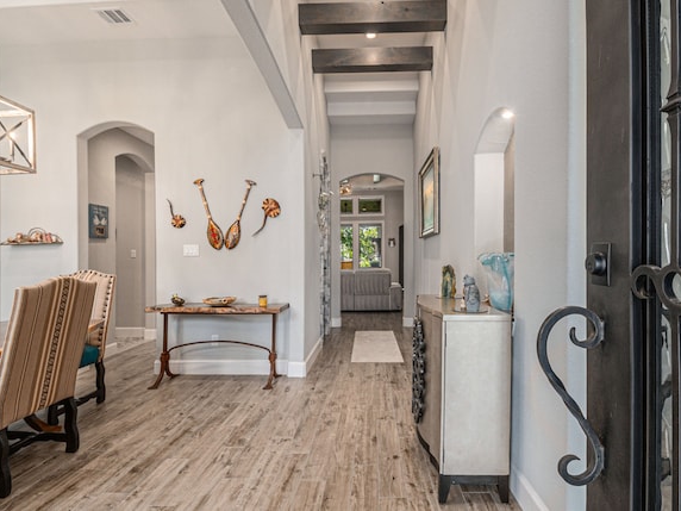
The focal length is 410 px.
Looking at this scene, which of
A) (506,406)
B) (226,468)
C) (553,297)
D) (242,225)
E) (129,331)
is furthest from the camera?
(129,331)

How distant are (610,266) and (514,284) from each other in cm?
148

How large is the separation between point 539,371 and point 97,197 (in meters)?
5.35

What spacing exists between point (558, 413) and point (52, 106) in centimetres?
516

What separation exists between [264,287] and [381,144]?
3658mm

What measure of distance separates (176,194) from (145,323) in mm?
2663

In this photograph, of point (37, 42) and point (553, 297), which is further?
point (37, 42)

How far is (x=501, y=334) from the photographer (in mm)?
1882

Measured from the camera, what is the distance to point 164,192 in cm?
417

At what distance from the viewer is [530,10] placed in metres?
1.71

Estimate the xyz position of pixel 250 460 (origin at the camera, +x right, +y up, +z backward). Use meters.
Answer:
(-0.51, -1.16, -2.35)

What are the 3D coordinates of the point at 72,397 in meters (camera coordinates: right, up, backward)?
(-1.58, -0.84, -2.49)

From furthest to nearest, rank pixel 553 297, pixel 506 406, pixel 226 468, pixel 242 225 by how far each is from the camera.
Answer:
pixel 242 225, pixel 226 468, pixel 506 406, pixel 553 297

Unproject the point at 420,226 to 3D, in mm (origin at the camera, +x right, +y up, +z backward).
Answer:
(1094, 388, -5543)

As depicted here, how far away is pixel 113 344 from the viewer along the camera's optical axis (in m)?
5.13

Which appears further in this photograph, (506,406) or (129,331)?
(129,331)

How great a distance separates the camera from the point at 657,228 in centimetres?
54

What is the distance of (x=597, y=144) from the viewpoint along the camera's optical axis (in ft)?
2.06

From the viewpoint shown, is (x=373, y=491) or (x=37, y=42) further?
(x=37, y=42)

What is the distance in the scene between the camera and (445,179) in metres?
3.72

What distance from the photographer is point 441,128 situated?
12.9 ft

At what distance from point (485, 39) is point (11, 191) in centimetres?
467

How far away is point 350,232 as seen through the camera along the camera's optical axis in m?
13.0
